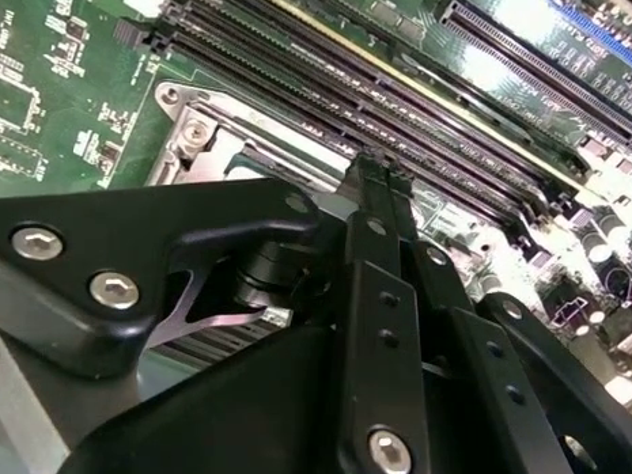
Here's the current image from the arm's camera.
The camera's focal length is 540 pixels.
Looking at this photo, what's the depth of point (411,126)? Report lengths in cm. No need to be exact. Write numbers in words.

Seventeen centimetres.

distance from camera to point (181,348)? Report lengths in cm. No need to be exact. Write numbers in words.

Twenty-three centimetres.

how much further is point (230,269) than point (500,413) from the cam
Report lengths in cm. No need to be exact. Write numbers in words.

Three centimetres.

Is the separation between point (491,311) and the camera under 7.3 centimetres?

No.

